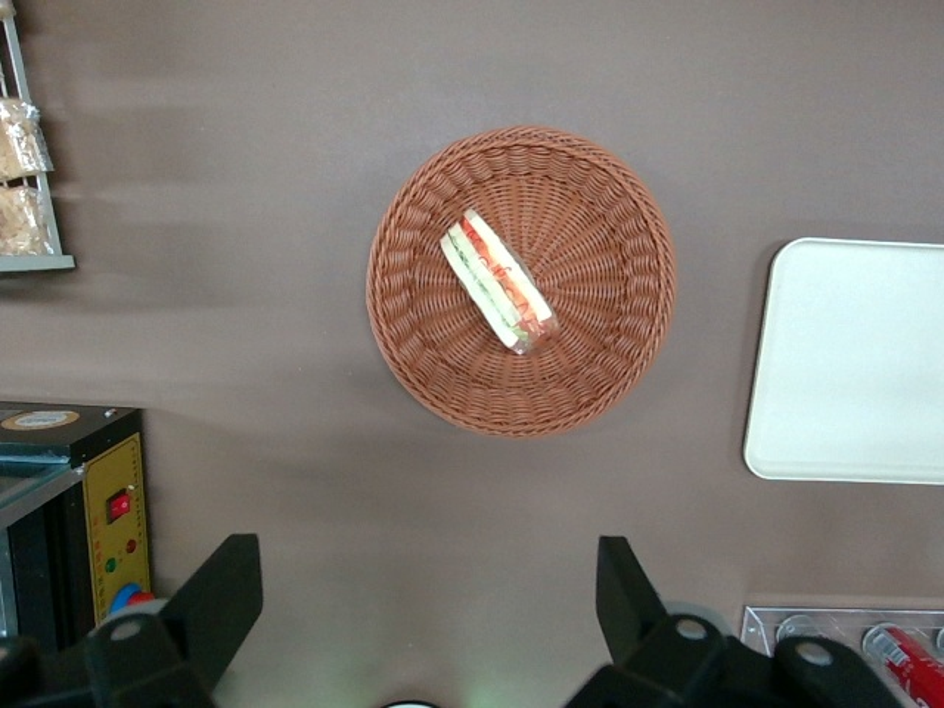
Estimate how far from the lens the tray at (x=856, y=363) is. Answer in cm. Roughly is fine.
Roughly 62 centimetres.

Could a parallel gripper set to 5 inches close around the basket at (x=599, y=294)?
No

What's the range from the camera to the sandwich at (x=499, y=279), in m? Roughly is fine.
It's roughly 0.50 metres from the lens.

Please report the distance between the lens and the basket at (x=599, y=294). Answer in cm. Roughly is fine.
Around 59 centimetres.

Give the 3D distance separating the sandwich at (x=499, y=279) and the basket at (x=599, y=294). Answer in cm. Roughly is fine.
It comes to 14 centimetres.

